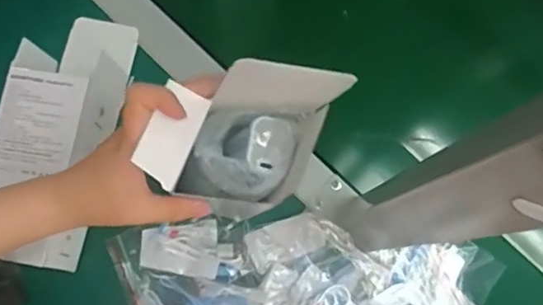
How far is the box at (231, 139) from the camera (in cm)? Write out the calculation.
Endpoints: (293, 64), (219, 216)
Physical size ~ 10.6 cm
Size in the image = sqrt((293 - 219)**2 + (216 - 64)**2) = 169 px
Focal length ~ 550 px
Distance from the camera = focal length * physical size / size in the image = 550 * 10.6 / 169 = 34.5 cm
